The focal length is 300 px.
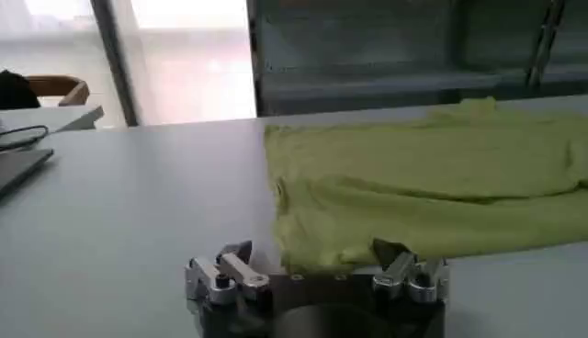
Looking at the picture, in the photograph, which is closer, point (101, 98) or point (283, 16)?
point (283, 16)

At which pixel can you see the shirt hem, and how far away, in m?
(367, 248), 0.223 m

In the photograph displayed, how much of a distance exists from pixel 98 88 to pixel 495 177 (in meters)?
1.788

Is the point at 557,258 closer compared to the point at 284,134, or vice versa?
the point at 557,258

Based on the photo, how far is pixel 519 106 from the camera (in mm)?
557

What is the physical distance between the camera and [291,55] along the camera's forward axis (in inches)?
52.73

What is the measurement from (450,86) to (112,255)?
120.0 cm

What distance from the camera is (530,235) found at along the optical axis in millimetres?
229

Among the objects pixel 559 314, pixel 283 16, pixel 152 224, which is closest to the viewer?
pixel 559 314

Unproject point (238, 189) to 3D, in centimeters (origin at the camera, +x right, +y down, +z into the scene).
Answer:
(-5.9, 1.8, 31.6)

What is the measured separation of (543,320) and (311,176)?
21.8cm

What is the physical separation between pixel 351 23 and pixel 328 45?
0.132 m

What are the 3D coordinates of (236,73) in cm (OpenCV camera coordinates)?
(-29.7, -50.2, 153.9)

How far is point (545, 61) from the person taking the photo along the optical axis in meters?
1.020

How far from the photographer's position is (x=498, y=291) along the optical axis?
0.187 meters

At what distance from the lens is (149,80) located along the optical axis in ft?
5.039

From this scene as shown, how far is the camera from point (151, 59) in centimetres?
149.2

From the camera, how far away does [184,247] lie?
0.237m
